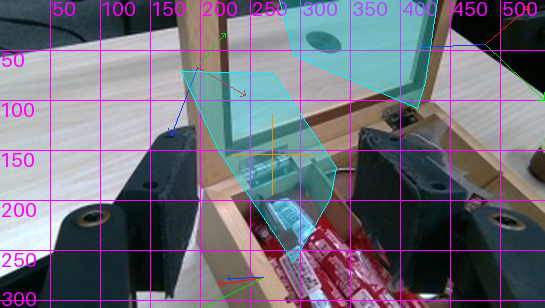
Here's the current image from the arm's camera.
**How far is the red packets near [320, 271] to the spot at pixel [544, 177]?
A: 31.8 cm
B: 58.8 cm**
A

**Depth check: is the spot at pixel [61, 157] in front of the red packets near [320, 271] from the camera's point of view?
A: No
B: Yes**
A

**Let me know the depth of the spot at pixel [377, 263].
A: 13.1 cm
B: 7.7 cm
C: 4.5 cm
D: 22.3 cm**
D

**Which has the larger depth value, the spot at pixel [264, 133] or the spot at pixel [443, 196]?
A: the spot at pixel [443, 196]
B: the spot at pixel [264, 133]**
B

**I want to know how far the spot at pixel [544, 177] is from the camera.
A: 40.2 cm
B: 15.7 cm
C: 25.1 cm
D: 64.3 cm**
A

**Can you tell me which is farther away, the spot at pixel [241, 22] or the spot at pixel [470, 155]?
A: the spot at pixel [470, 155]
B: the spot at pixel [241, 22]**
A

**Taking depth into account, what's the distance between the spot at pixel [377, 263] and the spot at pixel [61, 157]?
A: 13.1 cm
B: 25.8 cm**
B

